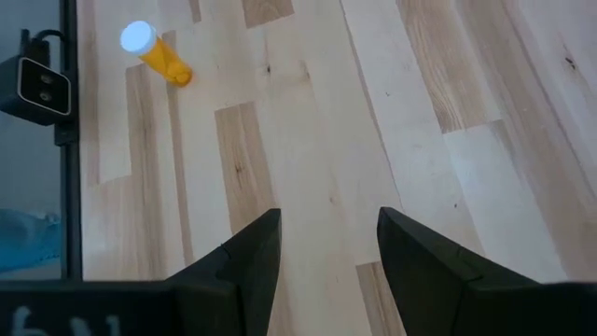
How far from the spot at pixel (549, 28) is the spot at pixel (464, 187)?
A. 9.3 cm
B. 14.1 cm
B
Tell me how far into the scene the spot at pixel (464, 187) sits, measured from the camera.
A. 8.4 cm
B. 13.5 cm
C. 5.3 cm
D. 21.6 cm
D
The spot at pixel (363, 51) from the spot at pixel (62, 197), distance?
A. 50.1 cm
B. 30.3 cm
B
Depth reading at the spot at pixel (62, 197)?
A. 14.4 cm
B. 27.9 cm
B
Say the depth of the spot at pixel (204, 174).
A. 2.8 cm
B. 12.4 cm
C. 25.8 cm
D. 5.9 cm
C
Estimate the true distance between the spot at pixel (521, 85) and the spot at pixel (204, 174).
A. 25.7 cm
B. 6.8 cm
C. 13.3 cm
A
